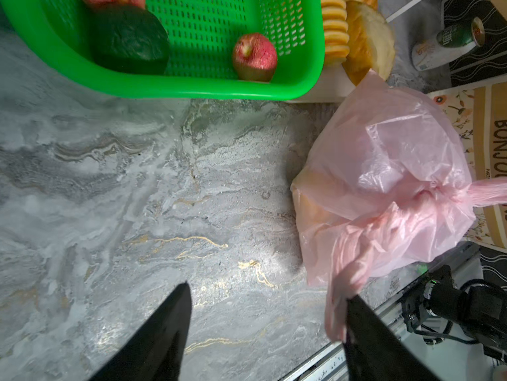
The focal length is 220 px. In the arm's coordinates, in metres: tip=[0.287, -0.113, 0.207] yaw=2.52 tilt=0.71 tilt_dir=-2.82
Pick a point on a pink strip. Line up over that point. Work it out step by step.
Pink strip: pixel (335, 311)
Going straight down, the gripper lands at: (187, 228)
Offset right in the image ~ 0.023 m
Offset up in the image ~ -0.003 m
Image right, in the arm's axes = (cos(yaw), sin(yaw)) = (cos(2.52), sin(2.52)) = (-0.813, 0.582)
Image up, in the arm's axes = (-sin(yaw), cos(yaw)) = (-0.582, -0.813)
Move = offset right * image right + offset up * image up = 0.023 * (-0.813, 0.582) + (-0.003) * (-0.582, -0.813) = (-0.017, 0.016) m
New position = tip + move = (0.287, -0.113) + (-0.017, 0.016) = (0.270, -0.097) m
Distance to move = sqrt((-0.017)**2 + 0.016**2) = 0.023 m
Lined up before moving (within 0.02 m)? 0.023 >= 0.02, so no
